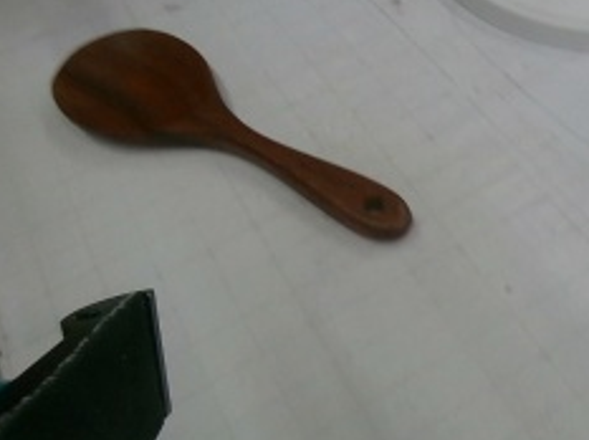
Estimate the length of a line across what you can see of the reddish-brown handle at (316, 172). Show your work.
Physical size ≈ 1.9 cm
Edges: (305, 196), (323, 160)
Size in the image = √((323 - 305)² + (196 - 160)²) = 40 px
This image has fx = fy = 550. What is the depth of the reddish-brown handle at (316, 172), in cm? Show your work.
Distance = focal length · physical size / size in the image = 550 · 1.9 / 40 = 26.1 cm
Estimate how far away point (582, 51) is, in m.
0.287
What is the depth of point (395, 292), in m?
0.230
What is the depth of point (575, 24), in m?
0.283
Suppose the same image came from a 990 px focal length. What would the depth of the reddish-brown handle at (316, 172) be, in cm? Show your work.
Distance = focal length · physical size / size in the image = 990 · 1.9 / 40 = 47.0 cm
